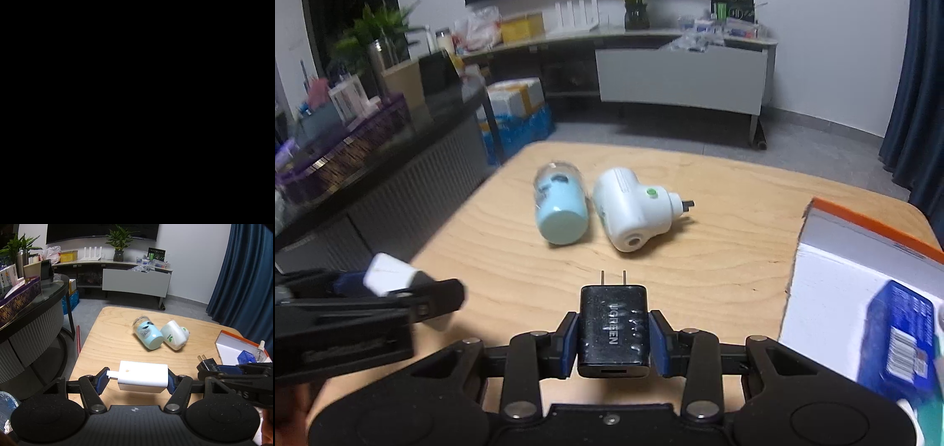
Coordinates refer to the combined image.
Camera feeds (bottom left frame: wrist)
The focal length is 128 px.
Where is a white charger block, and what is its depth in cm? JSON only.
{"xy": [142, 376], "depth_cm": 11.5}
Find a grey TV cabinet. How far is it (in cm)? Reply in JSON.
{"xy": [136, 282], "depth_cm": 89.5}
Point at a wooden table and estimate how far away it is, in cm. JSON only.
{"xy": [105, 343], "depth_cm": 24.1}
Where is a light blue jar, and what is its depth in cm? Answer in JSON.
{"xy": [148, 333], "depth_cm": 22.6}
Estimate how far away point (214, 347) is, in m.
0.28
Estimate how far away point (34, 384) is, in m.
0.41
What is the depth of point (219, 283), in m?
1.05
